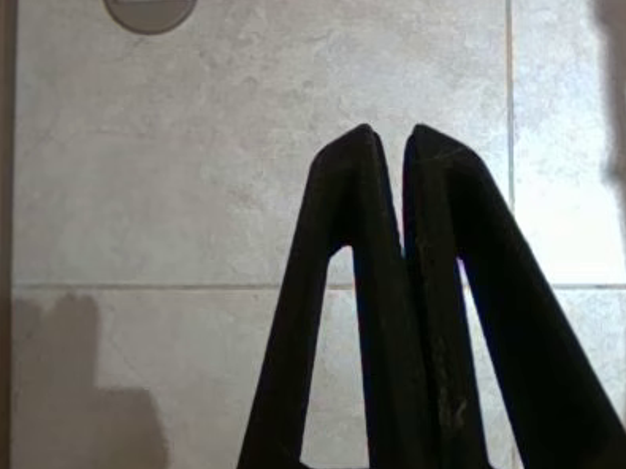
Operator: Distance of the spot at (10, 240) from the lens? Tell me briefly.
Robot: Close to 24.2 inches.
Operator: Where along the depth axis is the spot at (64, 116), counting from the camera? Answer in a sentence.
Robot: It's roughly 24.6 inches from the lens.
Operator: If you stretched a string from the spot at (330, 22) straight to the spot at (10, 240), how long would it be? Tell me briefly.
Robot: Roughly 9.2 inches.
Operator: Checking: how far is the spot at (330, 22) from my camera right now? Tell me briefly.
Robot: Approximately 25.1 inches.
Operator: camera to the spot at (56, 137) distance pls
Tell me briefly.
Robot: Estimated at 24.5 inches.
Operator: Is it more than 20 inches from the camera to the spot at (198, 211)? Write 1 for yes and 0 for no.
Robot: 1
